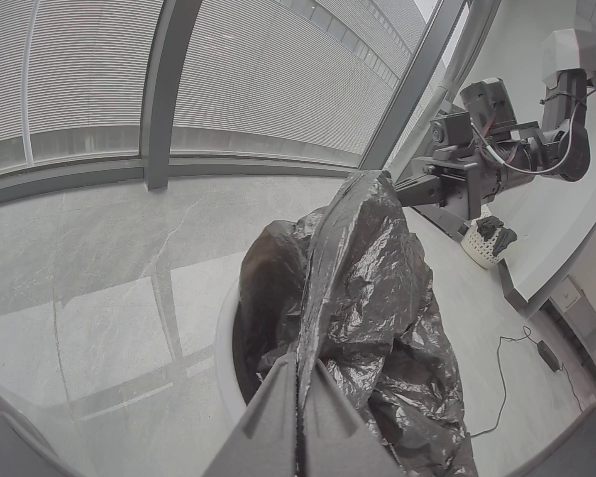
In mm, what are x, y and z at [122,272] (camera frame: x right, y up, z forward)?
(-349, -67, 350)

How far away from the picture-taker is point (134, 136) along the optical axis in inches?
22.12

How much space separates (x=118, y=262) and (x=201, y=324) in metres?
0.226

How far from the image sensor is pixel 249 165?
885mm

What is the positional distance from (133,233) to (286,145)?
2.709ft

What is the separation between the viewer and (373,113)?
127.8 centimetres

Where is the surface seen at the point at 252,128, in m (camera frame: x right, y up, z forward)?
(-0.191, 0.469, 0.850)

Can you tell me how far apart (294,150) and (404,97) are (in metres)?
0.933

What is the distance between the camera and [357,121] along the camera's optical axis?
124.0 cm

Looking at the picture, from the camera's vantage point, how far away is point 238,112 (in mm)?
754

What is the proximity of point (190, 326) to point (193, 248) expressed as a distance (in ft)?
0.654

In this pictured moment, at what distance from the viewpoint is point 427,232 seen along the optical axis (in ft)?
4.214

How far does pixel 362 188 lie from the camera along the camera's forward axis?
0.426ft

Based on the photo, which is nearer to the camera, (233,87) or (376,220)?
(376,220)

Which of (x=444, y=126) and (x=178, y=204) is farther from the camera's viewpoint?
(x=178, y=204)

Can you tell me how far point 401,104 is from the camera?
1281mm

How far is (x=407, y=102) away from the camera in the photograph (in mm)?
1258

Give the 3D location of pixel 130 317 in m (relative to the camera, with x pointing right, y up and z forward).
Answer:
(-0.289, -0.136, 0.298)

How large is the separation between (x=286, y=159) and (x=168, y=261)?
861 mm

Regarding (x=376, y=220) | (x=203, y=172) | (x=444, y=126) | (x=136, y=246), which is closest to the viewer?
(x=376, y=220)

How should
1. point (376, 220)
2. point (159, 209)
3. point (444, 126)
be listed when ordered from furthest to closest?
point (159, 209), point (444, 126), point (376, 220)

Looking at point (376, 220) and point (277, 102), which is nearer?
point (376, 220)

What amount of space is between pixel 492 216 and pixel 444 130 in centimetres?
145.6
